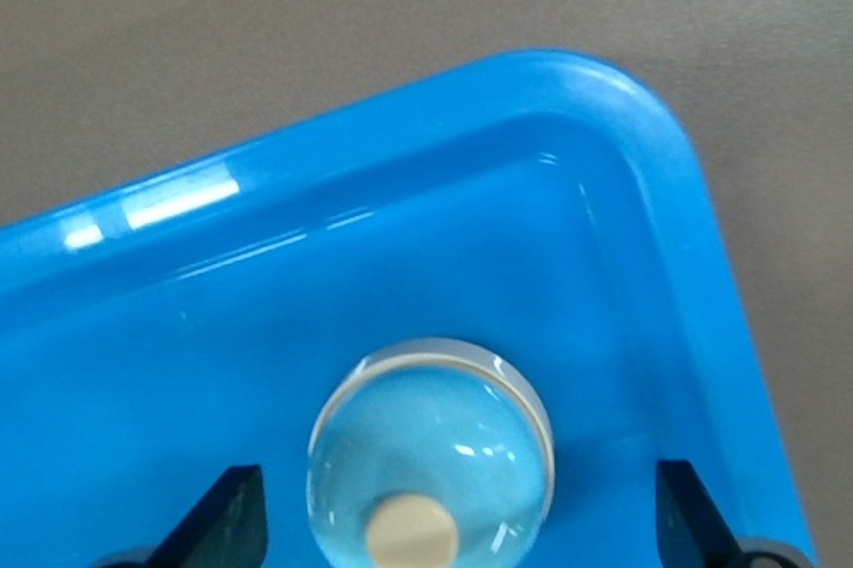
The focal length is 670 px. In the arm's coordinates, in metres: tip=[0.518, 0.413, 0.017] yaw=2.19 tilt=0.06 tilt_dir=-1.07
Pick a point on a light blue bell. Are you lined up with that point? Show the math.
Light blue bell: pixel (429, 471)
Going straight down, the gripper lands at: (459, 474)
Error right in the picture ≈ -0.004 m
Error up in the picture ≈ 0.009 m
Picture right, in the arm's axes = (cos(yaw), sin(yaw)) = (cos(2.19), sin(2.19)) = (-0.580, 0.814)
Picture up, in the arm's axes = (-sin(yaw), cos(yaw)) = (-0.814, -0.580)
Move = error right × picture right + error up × picture up = -0.004 × (-0.580, 0.814) + 0.009 × (-0.814, -0.580) = (-0.005, -0.008) m
Goal = tip + move = (0.518, 0.413) + (-0.005, -0.008) = (0.513, 0.405) m
Length of the move = √((-0.005)² + (-0.008)²) = 0.009 m
Lined up (within 0.02 m)? 0.009 < 0.02, so yes
